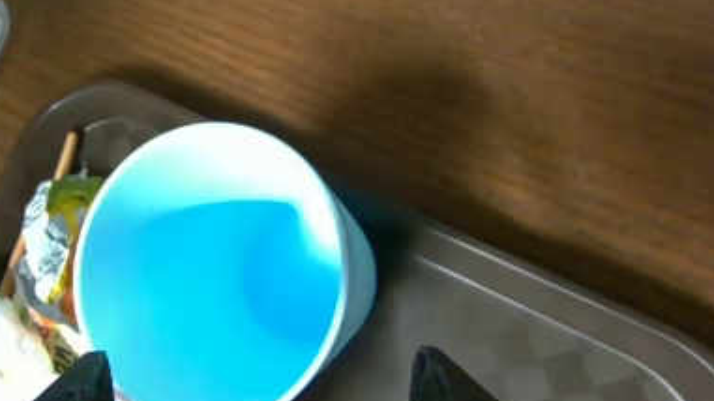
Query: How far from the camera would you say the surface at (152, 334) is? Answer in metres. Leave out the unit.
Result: 0.168
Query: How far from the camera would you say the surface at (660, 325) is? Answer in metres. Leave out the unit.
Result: 0.191
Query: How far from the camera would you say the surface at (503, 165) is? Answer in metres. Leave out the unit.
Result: 0.222
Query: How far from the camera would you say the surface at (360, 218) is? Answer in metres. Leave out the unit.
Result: 0.227
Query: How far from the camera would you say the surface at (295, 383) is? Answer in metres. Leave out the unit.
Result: 0.141
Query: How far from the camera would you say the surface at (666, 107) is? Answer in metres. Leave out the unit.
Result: 0.213
